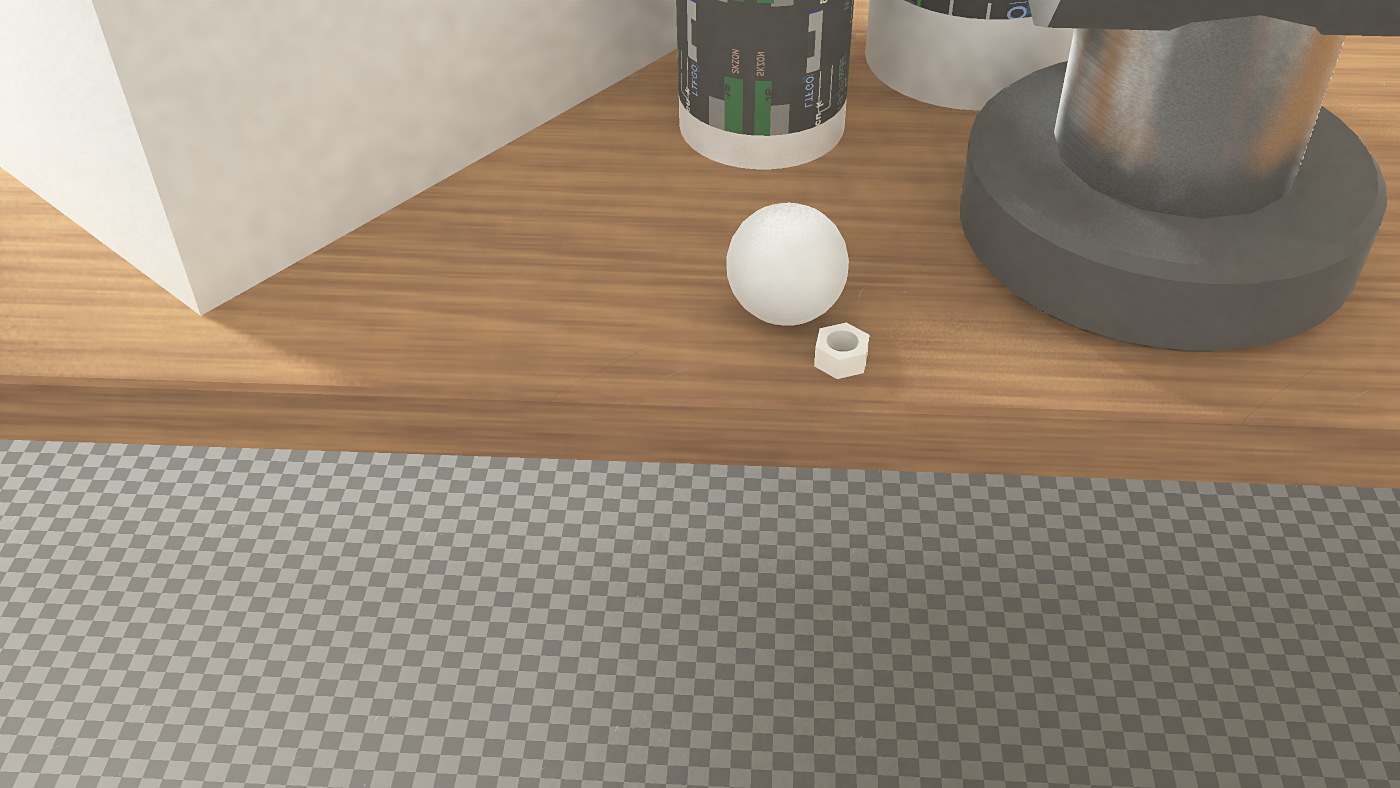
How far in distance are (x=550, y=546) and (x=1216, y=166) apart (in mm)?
977

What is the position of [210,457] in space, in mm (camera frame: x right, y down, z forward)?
(-515, 67, 1408)

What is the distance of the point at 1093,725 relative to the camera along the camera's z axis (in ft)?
3.807

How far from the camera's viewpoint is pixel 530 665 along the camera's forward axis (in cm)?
121.2

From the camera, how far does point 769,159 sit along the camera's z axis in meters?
0.509

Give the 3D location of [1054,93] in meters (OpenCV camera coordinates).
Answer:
(0.128, -0.109, 0.483)

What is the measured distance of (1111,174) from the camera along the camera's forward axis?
431mm

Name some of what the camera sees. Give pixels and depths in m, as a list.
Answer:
- ball (787, 264): 0.417 m

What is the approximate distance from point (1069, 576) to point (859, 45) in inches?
32.38

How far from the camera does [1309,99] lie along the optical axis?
0.407m

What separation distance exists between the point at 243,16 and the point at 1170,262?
295 millimetres

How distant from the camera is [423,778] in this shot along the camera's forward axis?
1130mm

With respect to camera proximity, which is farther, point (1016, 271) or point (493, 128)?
point (493, 128)

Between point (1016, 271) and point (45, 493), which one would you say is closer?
point (1016, 271)

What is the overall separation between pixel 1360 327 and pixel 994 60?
17.2 cm

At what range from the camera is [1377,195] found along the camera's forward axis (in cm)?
43.5

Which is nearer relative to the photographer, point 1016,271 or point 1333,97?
point 1016,271

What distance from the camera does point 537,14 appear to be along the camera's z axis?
507mm
